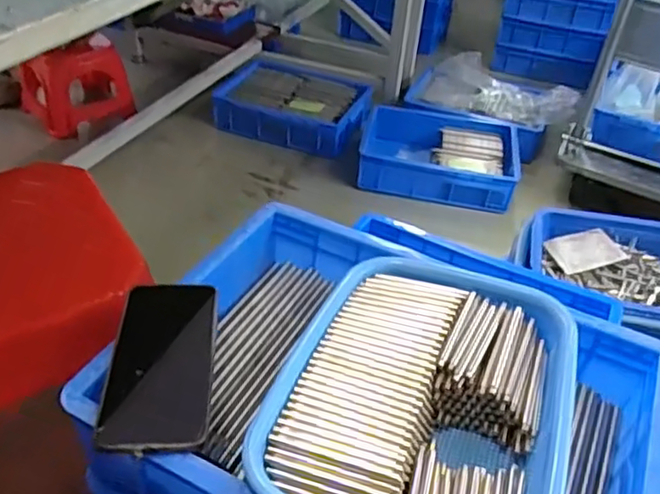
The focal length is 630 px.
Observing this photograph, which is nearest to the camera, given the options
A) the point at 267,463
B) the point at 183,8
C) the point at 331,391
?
the point at 267,463

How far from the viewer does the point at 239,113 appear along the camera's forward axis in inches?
70.50

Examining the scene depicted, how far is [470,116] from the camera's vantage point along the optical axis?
5.796ft

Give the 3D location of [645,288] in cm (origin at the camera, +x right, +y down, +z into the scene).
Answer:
(50.6, 6.6, 101.4)

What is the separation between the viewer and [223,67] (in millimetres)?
1985

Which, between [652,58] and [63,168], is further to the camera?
[652,58]

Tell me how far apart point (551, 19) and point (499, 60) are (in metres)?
0.220

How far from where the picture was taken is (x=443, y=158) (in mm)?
1689

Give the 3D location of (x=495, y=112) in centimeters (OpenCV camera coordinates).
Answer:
(47.6, -38.7, 180.9)

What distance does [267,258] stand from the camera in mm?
664

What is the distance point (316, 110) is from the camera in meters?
1.812

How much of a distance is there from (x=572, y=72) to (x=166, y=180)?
4.748 feet

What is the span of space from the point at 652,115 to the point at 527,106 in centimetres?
36.5

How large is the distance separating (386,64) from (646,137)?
2.397 feet

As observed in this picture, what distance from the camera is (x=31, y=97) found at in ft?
5.946

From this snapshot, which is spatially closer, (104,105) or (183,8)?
(104,105)

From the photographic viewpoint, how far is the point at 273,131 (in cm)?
178.5

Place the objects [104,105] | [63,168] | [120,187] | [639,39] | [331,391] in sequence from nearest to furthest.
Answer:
1. [331,391]
2. [63,168]
3. [639,39]
4. [120,187]
5. [104,105]

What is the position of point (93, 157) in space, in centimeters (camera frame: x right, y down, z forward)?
(-57.6, -21.9, 151.9)

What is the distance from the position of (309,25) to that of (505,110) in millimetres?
1099

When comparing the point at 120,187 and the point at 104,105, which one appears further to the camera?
the point at 104,105

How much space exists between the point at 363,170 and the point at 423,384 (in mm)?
1158

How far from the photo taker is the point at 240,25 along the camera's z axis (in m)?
2.102
